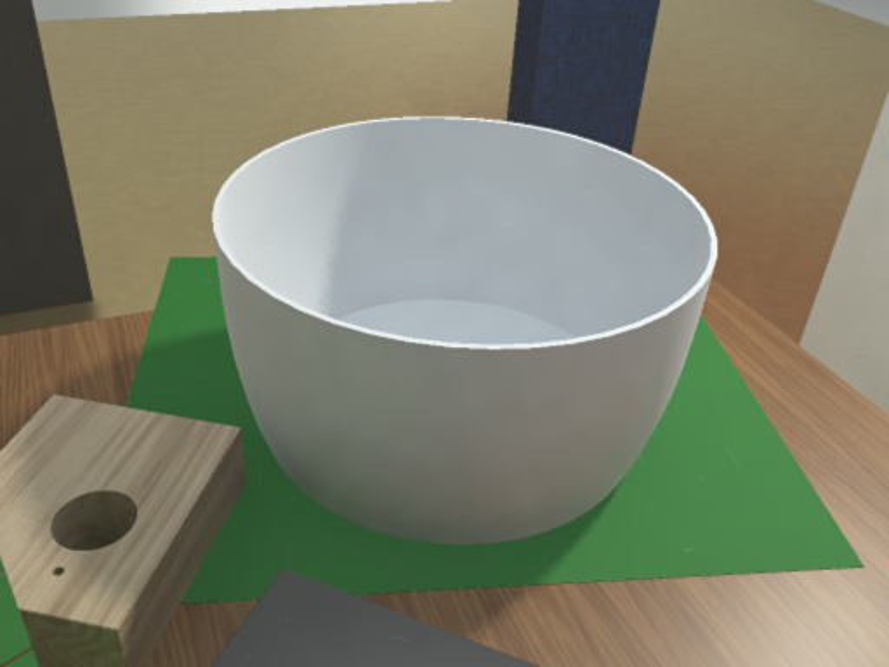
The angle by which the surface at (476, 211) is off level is 85 degrees.
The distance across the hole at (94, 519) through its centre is 3.6 centimetres.
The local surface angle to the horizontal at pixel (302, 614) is 0 degrees.
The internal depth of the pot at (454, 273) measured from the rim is 12.8 centimetres.
